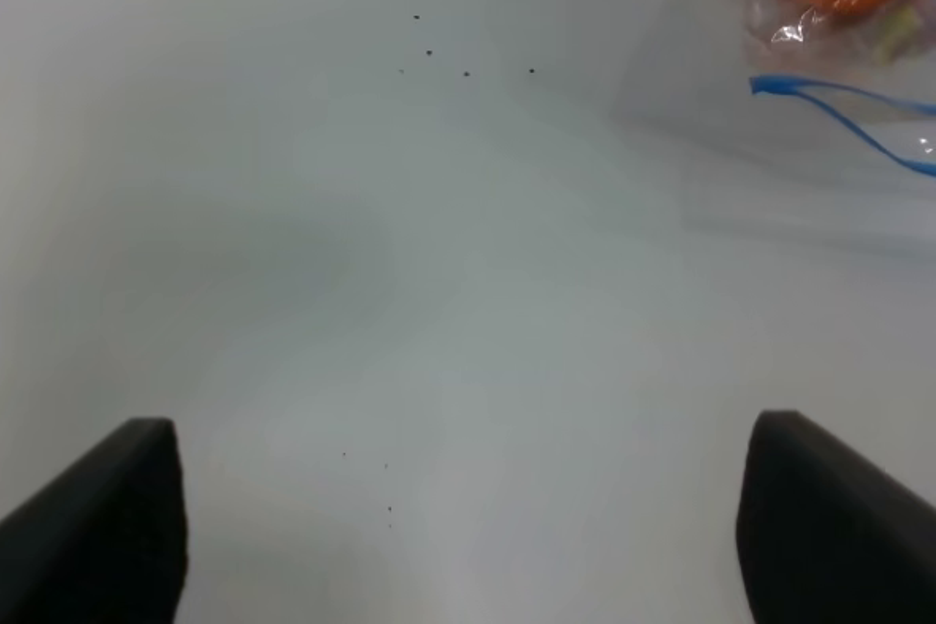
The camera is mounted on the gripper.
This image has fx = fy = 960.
Question: The bag seen at (778, 19) sits on which side of the fingers, left or right?
Answer: Right.

Question: Advance the TCP 0.8 m along its approach direction: would it remain short of the bag seen at (778, 19)? (yes/no)
Answer: No.

